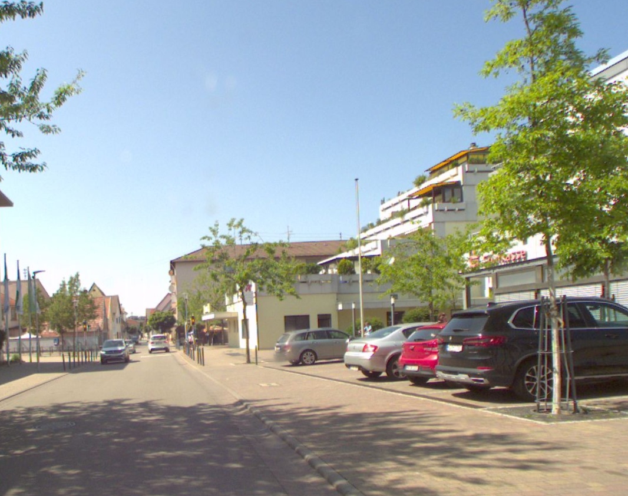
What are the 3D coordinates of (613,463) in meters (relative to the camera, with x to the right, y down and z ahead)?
(2.76, 2.07, 6.08)

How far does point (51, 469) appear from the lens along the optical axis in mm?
5710

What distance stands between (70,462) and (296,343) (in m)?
17.4

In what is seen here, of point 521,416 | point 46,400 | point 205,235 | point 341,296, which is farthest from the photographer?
point 341,296

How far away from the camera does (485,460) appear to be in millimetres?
6205

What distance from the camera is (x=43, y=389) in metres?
15.7

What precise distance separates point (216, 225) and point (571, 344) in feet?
68.1

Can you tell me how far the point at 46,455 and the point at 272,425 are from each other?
12.5ft

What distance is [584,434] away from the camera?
7.54 m

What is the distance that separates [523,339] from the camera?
10947mm

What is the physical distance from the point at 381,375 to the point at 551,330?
7126 millimetres

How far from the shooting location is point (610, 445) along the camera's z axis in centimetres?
693

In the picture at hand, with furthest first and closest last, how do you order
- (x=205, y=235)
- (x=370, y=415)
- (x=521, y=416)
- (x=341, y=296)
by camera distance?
(x=341, y=296), (x=205, y=235), (x=370, y=415), (x=521, y=416)

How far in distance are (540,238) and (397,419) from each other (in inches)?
132

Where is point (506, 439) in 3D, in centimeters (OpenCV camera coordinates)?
(220, 227, 729)

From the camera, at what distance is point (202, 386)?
1529cm

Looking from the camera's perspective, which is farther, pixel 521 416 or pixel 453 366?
pixel 453 366

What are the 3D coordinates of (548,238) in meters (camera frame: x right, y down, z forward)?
(3.39, -0.06, 10.01)

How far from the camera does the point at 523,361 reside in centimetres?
1092

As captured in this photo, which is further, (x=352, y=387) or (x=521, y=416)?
(x=352, y=387)

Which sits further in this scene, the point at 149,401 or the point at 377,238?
the point at 377,238

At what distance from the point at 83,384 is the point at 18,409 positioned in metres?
5.71

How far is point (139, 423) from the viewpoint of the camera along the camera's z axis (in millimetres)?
8870
